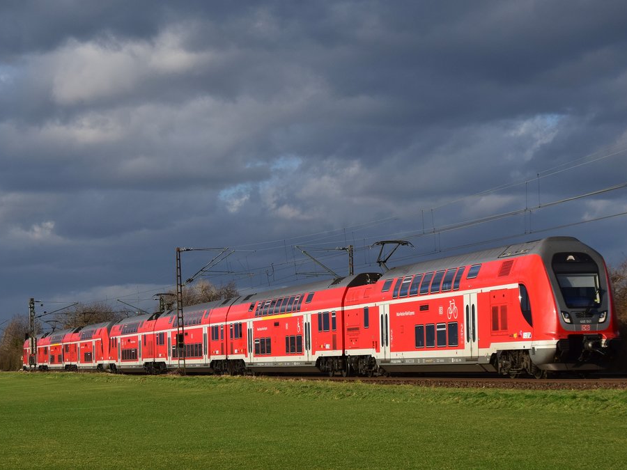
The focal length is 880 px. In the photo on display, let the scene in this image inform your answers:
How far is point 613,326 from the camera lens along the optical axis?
32947mm

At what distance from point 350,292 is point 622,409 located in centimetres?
2463

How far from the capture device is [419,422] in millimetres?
22495

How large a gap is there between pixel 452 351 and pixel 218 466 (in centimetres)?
2235

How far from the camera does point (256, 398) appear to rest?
3443 cm

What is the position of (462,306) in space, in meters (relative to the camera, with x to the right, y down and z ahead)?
(6.18, 2.94, 36.44)

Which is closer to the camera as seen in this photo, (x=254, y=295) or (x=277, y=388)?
(x=277, y=388)

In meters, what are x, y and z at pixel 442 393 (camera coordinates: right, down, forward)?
(4.20, 5.19, 28.76)

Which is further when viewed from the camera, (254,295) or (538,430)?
(254,295)

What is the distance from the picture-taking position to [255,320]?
5768cm

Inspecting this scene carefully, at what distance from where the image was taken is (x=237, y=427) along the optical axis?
23.5 metres

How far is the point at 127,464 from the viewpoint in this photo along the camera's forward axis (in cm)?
1684

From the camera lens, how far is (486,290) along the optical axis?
35.2 m

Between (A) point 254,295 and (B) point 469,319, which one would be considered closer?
(B) point 469,319

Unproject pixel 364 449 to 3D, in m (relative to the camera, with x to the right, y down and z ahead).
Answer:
(1.02, 4.35, 17.80)

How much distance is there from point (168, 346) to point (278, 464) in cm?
5908

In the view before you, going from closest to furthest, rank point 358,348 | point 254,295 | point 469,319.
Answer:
point 469,319
point 358,348
point 254,295

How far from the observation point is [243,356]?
59.3 meters

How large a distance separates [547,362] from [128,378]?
3578cm

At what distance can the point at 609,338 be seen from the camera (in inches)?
1283

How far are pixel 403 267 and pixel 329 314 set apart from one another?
22.4 ft

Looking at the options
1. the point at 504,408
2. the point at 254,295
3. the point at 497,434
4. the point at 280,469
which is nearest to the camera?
the point at 280,469

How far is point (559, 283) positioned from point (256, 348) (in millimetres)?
28323
